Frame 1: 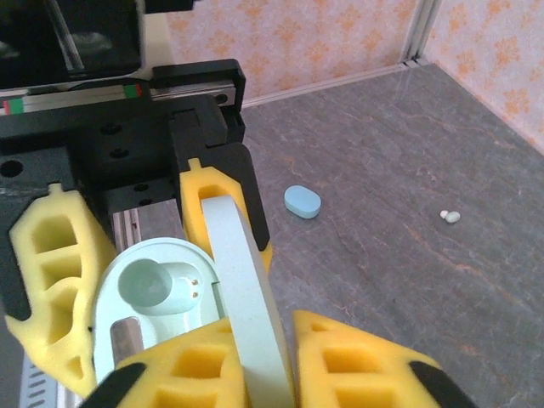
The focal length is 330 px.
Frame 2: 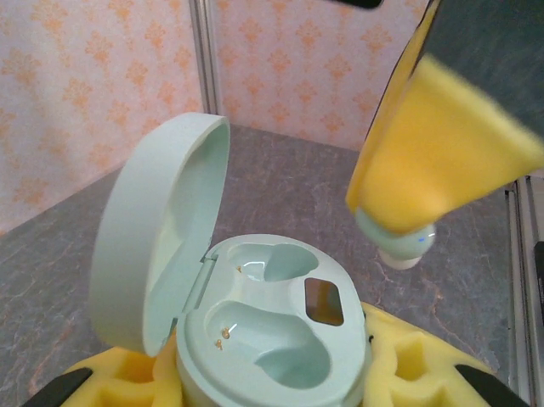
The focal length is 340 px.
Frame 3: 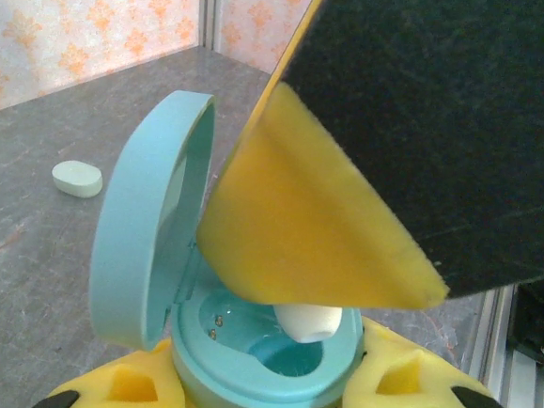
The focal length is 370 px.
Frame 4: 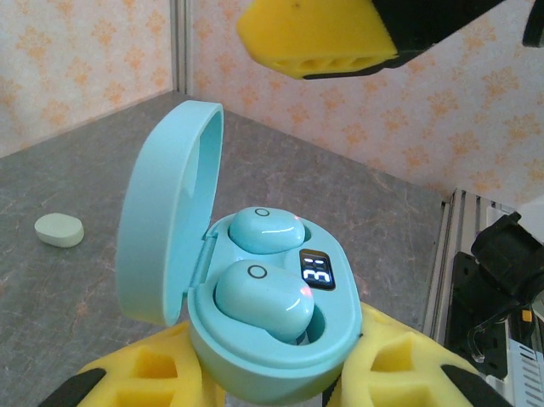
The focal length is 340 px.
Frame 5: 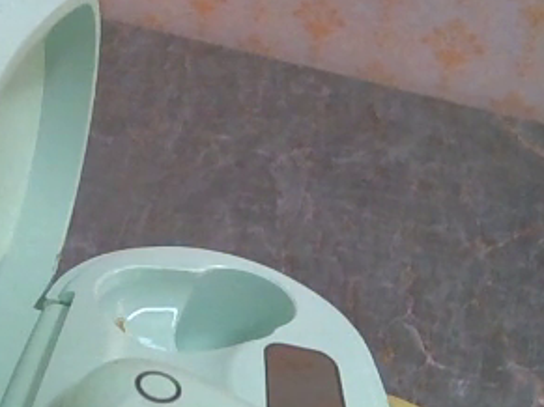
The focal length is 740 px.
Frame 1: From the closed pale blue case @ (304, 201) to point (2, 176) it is 430 millimetres.
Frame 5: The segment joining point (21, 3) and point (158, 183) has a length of 536 millimetres.
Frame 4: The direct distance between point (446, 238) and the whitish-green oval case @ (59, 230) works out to 606 millimetres.
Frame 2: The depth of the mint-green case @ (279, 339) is 76 millimetres.
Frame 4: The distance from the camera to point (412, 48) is 135 millimetres.
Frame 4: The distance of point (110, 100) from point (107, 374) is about 795 millimetres.
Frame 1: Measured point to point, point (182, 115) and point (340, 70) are 777 millimetres apart.
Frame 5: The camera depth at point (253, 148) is 647 millimetres.
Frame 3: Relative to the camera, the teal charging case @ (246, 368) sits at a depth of 61 millimetres.
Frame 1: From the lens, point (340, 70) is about 811 millimetres away.
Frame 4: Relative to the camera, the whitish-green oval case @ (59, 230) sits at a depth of 435 millimetres.
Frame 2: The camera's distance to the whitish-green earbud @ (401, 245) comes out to 86 millimetres.
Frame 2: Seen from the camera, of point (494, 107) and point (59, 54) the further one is point (59, 54).
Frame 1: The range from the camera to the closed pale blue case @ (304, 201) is 509 millimetres.
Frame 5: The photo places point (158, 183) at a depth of 595 millimetres.
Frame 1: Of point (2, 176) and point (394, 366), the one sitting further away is point (2, 176).
